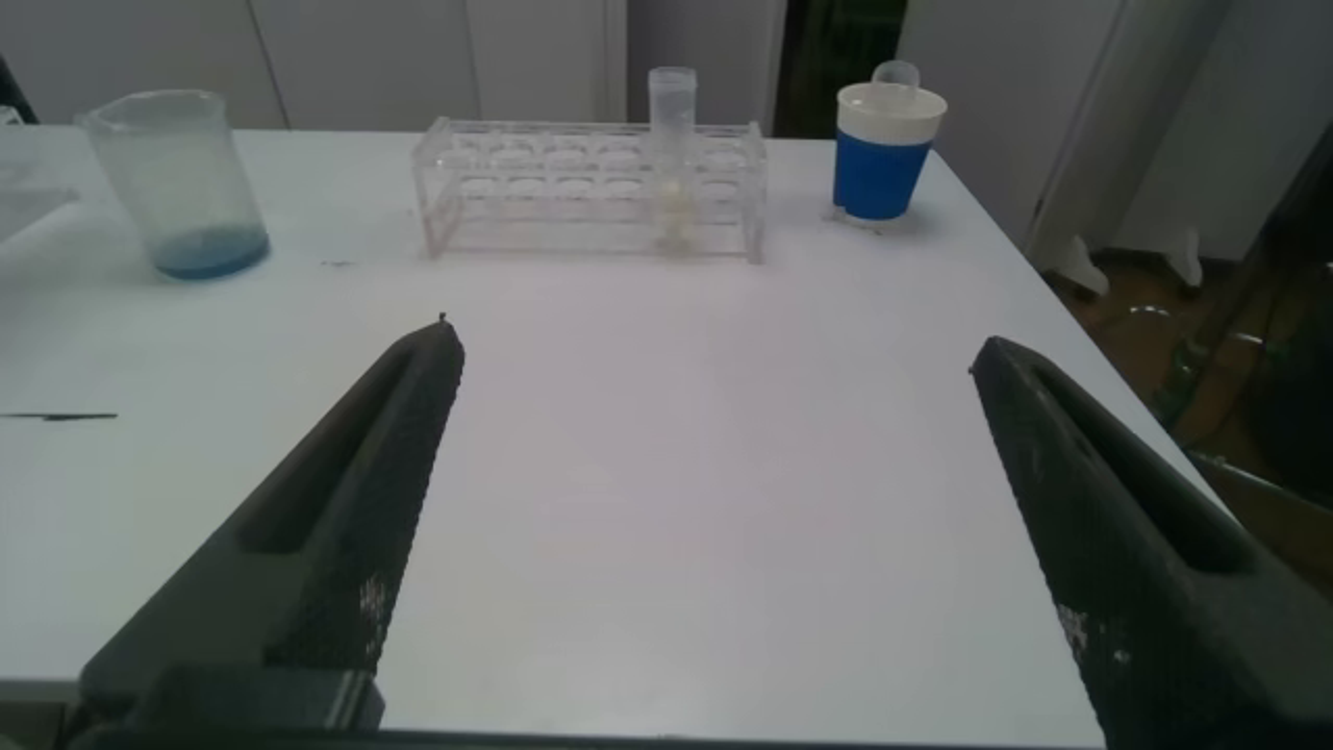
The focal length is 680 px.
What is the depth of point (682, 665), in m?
0.256
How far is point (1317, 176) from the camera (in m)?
0.832
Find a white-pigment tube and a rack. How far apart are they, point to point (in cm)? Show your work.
White-pigment tube: pixel (671, 155), depth ≈ 46.4 cm
Rack: pixel (594, 188), depth ≈ 48.3 cm
Difference across the image ≈ 5.7 cm
Depth difference = 48.3 − 46.4 = 1.9 cm
Total distance = √(difference across the image² + depth difference²) = √(5.7² + 1.9²) = 6.0 cm
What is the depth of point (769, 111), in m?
1.201
